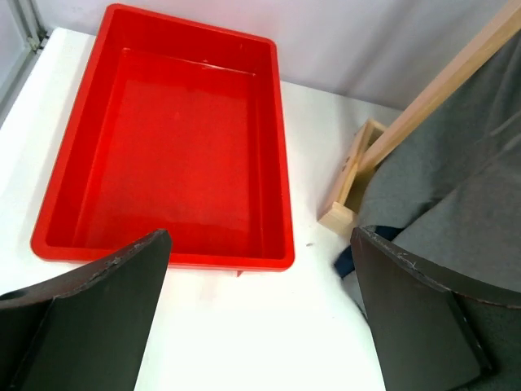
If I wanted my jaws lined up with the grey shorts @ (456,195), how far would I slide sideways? About 26.3 cm right, I think.
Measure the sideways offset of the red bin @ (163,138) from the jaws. I'd say 15.6 cm left.
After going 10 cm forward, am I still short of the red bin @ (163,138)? yes
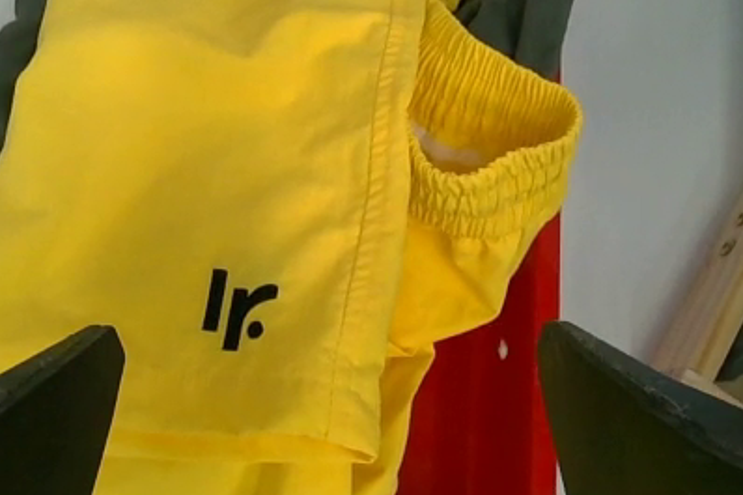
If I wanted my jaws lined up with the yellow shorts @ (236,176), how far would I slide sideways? About 3.8 cm left, I think.
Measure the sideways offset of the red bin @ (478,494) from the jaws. I'd say 8.2 cm right.
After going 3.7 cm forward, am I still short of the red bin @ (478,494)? yes
